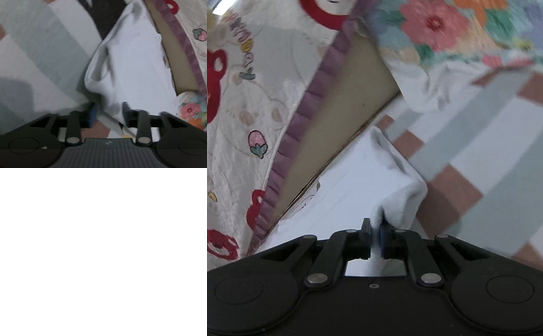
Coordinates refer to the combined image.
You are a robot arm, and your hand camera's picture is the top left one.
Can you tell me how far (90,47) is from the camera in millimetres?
171

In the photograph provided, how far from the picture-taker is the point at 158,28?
1.456 feet

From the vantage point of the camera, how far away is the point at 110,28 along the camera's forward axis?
203 mm

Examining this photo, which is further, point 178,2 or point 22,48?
point 178,2

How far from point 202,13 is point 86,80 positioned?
0.498 metres

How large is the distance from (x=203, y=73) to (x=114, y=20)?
0.563 meters

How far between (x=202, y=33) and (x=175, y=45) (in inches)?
5.95

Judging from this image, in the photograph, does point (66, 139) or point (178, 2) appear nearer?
point (66, 139)

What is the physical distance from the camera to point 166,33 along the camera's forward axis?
1.441ft

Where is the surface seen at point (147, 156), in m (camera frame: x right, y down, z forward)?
(0.021, 0.036, 0.048)

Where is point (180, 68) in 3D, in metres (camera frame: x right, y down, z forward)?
(0.405, -0.078, 0.543)

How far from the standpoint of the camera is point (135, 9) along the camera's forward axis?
0.791ft

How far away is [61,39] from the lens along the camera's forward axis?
13.6 centimetres

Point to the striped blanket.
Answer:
[25,45]

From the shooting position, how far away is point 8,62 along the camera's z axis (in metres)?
0.090

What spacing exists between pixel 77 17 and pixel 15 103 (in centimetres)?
13.9

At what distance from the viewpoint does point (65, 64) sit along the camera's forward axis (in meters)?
0.140

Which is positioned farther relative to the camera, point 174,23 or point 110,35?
point 174,23

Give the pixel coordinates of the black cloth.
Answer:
(106, 9)
